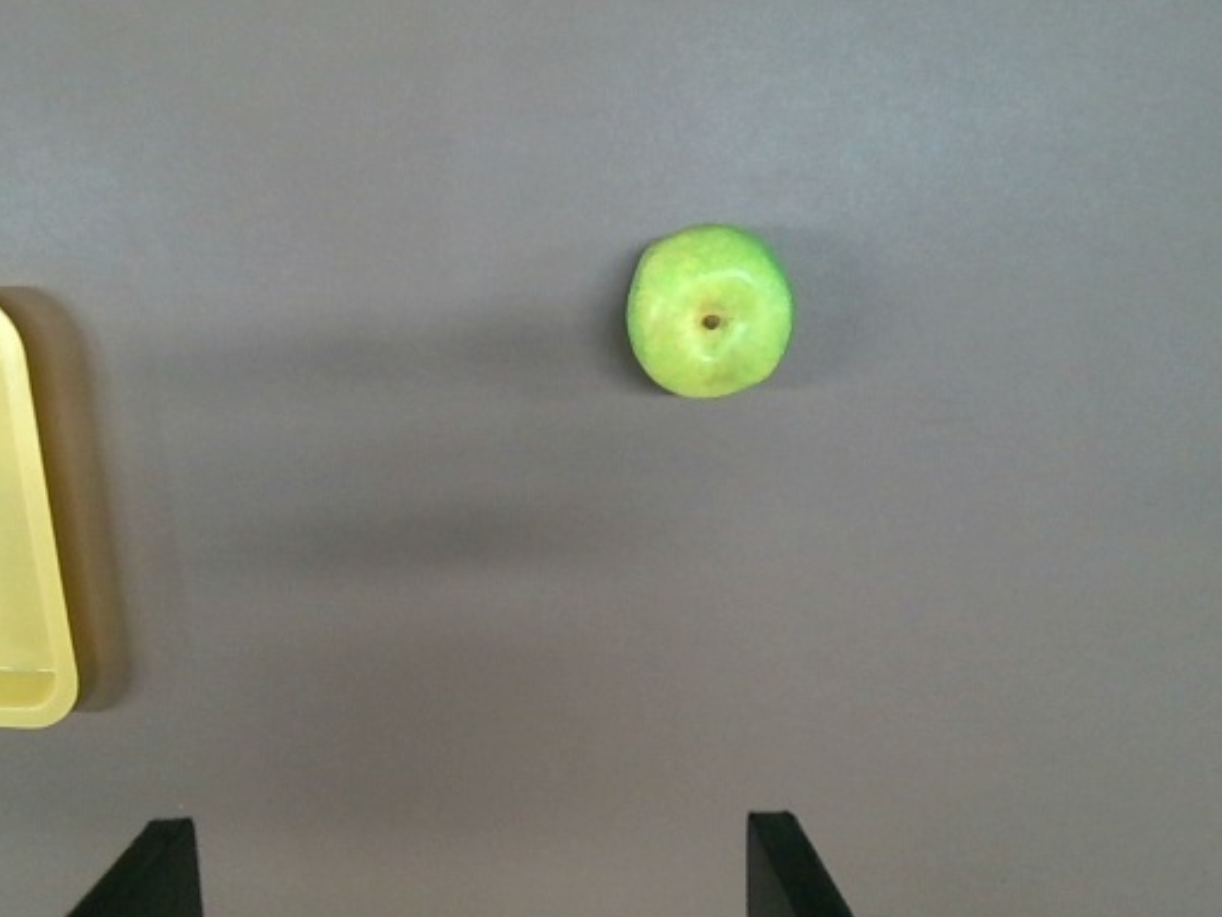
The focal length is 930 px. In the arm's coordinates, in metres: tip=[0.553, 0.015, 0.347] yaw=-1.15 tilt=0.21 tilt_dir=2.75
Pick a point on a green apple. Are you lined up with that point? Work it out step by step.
Green apple: pixel (708, 309)
Where the gripper would land: (609, 436)
Error right in the picture: about 0.048 m
Error up in the picture: about 0.071 m
Picture right, in the arm's axes = (cos(yaw), sin(yaw)) = (cos(-1.15), sin(-1.15)) = (0.408, -0.913)
Picture up, in the arm's axes = (-sin(yaw), cos(yaw)) = (0.913, 0.408)
Move = error right * picture right + error up * picture up = 0.048 * (0.408, -0.913) + 0.071 * (0.913, 0.408) = (0.084, -0.015) m
New position = tip + move = (0.553, 0.015) + (0.084, -0.015) = (0.637, 0.000) m
Length of the move = sqrt(0.084^2 + (-0.015)^2) = 0.085 m
Lined up (within 0.02 m)? 0.085 >= 0.02, so no
